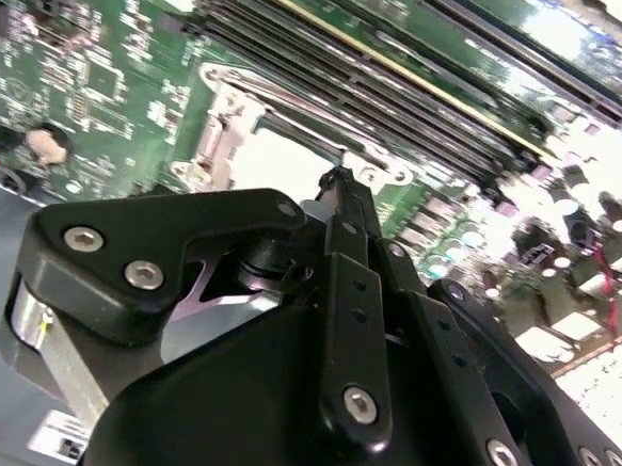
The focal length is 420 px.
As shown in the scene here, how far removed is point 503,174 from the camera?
17.2cm

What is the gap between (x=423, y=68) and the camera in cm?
14.3

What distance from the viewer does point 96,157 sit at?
0.728 ft

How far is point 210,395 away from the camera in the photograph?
6.4cm

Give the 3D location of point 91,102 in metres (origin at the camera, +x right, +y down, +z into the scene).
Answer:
(-0.106, -0.063, 0.201)

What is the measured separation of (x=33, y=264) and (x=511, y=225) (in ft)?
0.636

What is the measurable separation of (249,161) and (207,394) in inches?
5.70

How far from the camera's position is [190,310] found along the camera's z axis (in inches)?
3.92

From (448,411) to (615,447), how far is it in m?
0.045

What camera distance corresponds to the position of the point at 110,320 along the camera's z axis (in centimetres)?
7.0

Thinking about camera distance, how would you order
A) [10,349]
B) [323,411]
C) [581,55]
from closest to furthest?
[323,411] → [10,349] → [581,55]

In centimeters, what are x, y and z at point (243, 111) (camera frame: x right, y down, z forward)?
(-2.9, -5.3, 18.2)

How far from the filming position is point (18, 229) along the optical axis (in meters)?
0.227

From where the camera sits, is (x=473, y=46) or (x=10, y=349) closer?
(x=10, y=349)

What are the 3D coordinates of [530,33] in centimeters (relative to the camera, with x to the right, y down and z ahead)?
(7.8, -7.1, 14.7)

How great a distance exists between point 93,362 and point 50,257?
0.018m

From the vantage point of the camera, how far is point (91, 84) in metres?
0.195

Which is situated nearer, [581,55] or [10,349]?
[10,349]

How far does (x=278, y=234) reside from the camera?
4.26 inches

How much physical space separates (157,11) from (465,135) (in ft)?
0.443

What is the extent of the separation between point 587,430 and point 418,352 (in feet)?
0.131

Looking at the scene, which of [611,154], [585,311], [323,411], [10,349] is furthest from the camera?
[585,311]

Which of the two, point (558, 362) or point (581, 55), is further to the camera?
point (558, 362)
